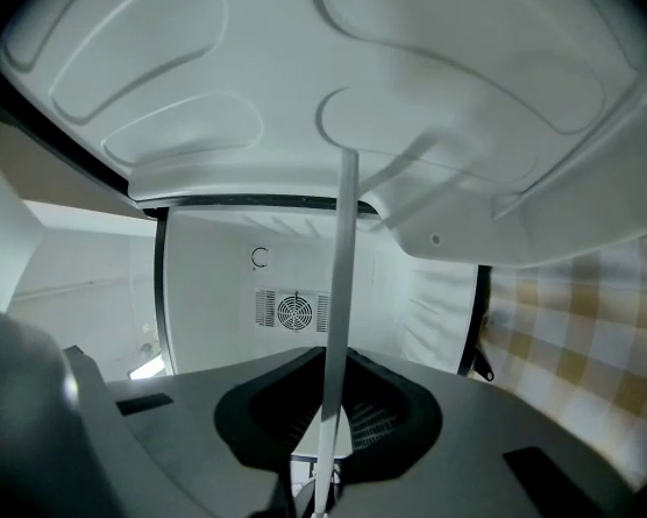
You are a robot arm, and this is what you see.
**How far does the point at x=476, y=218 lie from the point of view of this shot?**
10.0 cm

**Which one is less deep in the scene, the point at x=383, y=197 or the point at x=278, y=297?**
The point at x=383, y=197

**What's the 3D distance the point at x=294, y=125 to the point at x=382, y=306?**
36.5 cm

